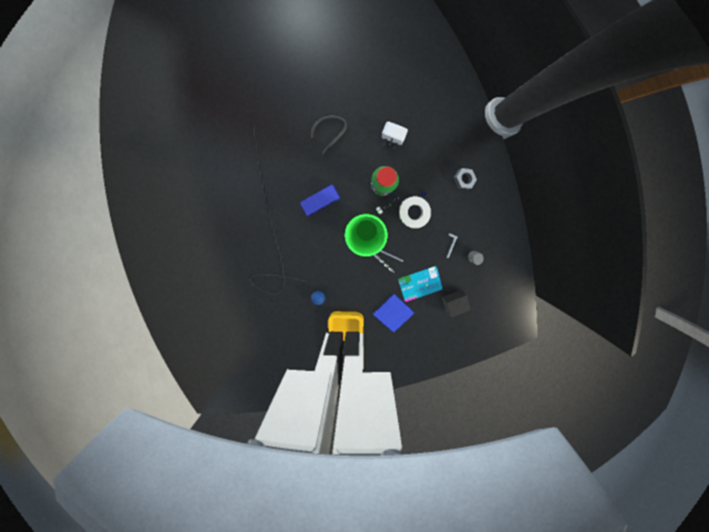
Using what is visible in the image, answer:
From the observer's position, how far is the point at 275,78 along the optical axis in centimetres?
45.5

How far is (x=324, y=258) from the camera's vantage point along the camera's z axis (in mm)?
538

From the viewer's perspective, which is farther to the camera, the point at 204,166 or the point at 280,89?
the point at 204,166

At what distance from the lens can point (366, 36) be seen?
42.3 cm

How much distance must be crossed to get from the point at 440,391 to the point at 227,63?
1.875 metres

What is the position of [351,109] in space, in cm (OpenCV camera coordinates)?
(-0.6, -32.3, 46.7)

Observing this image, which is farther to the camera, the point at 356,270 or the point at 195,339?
the point at 195,339

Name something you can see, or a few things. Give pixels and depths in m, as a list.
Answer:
- block (320,200): 0.489 m
- cup (366,235): 0.519 m
- tile (393,313): 0.549 m
- bottle (384,181): 0.379 m
- bolt (388,204): 0.496 m
- card (420,284): 0.538 m

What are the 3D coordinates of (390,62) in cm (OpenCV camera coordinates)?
(7.8, -44.1, 43.7)

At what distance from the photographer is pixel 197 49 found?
0.433 metres

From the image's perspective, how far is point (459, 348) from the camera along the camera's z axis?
22.33 inches

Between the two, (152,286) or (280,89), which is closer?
(280,89)

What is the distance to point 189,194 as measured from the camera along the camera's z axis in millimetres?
521

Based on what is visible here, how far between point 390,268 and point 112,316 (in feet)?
2.528

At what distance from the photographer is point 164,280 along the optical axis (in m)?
0.575

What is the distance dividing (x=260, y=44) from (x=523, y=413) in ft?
8.364

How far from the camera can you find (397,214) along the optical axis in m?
0.510

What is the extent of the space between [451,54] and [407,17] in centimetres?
14.7
